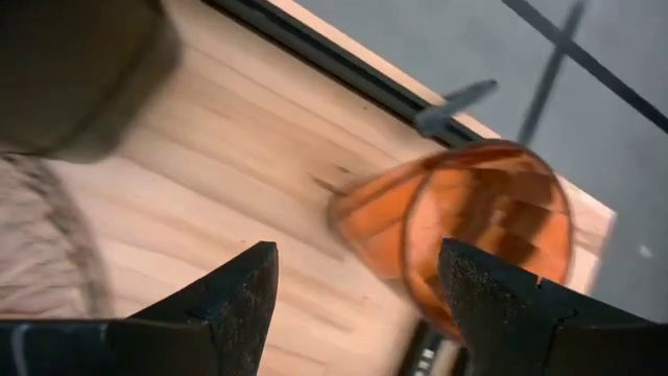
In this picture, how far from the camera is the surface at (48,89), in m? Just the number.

0.169

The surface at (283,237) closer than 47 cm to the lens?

yes

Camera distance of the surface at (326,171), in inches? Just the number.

11.4

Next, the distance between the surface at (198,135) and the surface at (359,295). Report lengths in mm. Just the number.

188

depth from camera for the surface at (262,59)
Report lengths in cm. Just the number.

27.6

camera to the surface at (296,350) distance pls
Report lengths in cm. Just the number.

27.8

